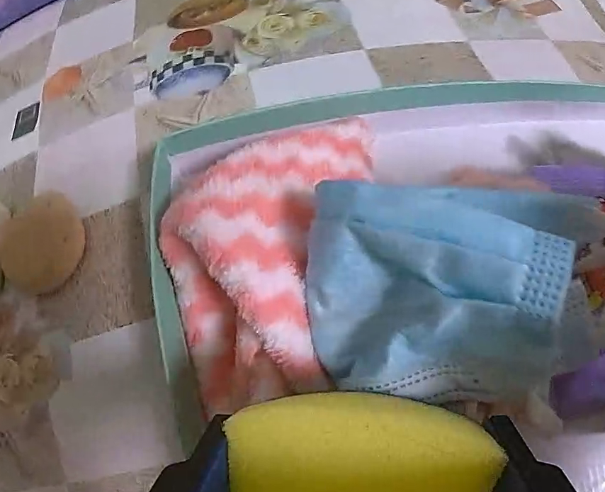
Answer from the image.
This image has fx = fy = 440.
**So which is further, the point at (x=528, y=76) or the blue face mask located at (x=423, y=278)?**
the point at (x=528, y=76)

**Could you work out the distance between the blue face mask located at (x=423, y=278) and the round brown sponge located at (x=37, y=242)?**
~17.6 cm

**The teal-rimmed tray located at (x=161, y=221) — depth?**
~16.6 cm

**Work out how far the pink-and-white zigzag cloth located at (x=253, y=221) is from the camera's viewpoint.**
~14.1 cm

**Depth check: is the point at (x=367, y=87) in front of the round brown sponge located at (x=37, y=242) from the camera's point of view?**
no

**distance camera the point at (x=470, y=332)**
~10.4 cm

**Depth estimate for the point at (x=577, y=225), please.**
~11.4 cm

